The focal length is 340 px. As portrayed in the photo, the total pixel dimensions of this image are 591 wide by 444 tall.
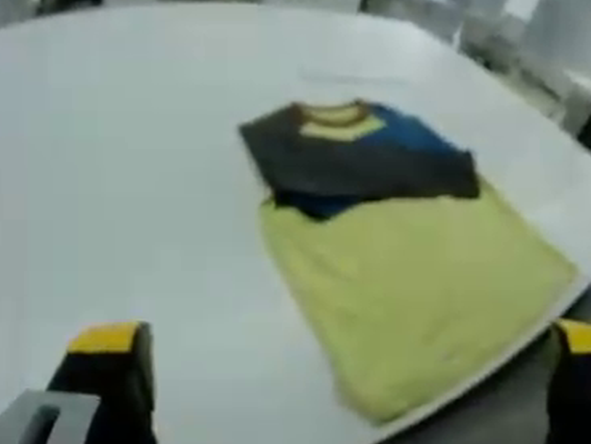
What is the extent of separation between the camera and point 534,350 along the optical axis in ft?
0.960

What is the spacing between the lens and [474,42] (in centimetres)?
285.5

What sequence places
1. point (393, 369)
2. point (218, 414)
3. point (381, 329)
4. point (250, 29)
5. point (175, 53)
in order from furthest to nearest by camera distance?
point (250, 29) → point (175, 53) → point (381, 329) → point (393, 369) → point (218, 414)

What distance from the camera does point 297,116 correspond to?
0.503 m

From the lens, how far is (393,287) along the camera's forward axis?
0.319 meters

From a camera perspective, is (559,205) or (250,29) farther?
(250,29)

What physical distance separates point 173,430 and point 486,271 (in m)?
0.355

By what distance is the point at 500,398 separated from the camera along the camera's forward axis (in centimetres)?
25.2

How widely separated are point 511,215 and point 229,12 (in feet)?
3.056

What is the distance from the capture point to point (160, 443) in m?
0.195

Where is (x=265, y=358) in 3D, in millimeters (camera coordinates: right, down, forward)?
(-27, 109, 258)

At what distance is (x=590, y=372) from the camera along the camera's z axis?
0.057 metres

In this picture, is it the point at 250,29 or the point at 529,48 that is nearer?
the point at 250,29

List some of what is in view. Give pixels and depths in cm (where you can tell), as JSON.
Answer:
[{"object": "white table", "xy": [31, 178]}, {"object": "T-shirt", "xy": [386, 242], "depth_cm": 35.8}]

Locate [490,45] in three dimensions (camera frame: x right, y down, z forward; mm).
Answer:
(2018, -1839, 2797)

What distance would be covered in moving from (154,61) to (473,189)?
0.614 meters

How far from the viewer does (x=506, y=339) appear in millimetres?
289

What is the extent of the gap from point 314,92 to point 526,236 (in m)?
0.427
